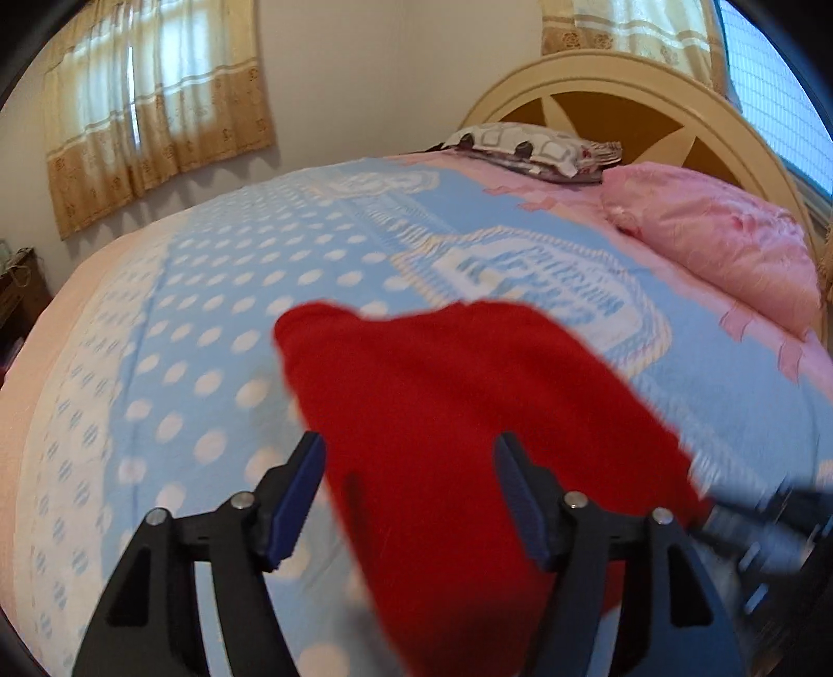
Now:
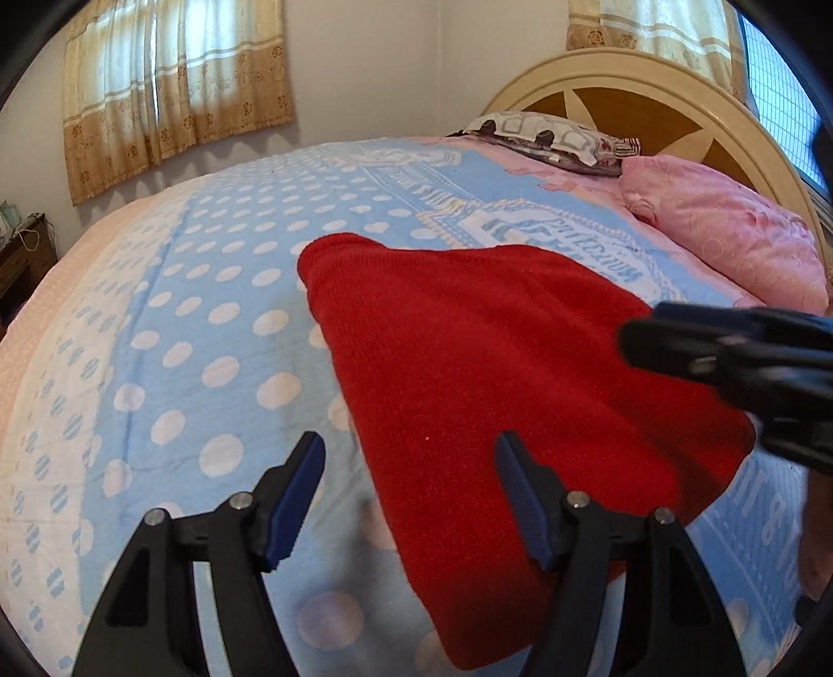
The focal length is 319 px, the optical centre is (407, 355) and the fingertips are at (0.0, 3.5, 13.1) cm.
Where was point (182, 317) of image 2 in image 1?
[170, 385]
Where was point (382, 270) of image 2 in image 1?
[354, 343]
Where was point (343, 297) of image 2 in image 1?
[317, 374]
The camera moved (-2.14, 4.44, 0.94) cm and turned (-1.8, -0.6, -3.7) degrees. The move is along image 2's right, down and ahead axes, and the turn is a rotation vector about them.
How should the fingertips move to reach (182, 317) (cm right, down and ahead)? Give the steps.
Same point in image 1: (170, 385)
Lens distortion: too large to triangulate
Depth by eye ~ 25.5 cm
Right of the camera ~ -22.0 cm
Down from the camera ~ -3.6 cm
Offset = (right, down, depth) - fingertips = (-22.0, -3.6, 25.5) - (0.0, 3.5, 13.1) = (-22.0, -7.1, 12.4) cm
Between the fingers? no
